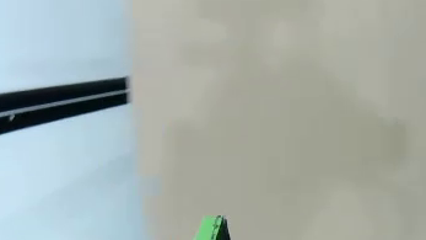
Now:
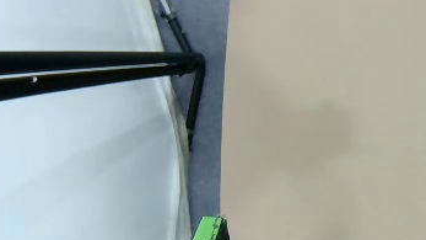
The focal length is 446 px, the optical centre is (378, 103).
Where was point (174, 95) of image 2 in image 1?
hidden
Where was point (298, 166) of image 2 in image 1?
[209, 198]
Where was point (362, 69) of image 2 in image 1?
[258, 98]
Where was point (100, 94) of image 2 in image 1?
[103, 118]
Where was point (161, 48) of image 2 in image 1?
hidden
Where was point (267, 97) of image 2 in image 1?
[172, 132]
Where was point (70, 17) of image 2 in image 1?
[69, 47]
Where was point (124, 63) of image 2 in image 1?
[111, 90]
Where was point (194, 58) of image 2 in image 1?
hidden
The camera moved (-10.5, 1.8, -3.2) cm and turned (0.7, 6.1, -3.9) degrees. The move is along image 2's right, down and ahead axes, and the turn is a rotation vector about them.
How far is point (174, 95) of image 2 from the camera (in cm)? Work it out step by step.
Match in image 1: hidden, so can't triangulate
Depth: about 111.3 cm
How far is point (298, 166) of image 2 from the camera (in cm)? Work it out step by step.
Match in image 1: (209, 198)
Lens distortion: too large to triangulate
Depth: about 33.3 cm
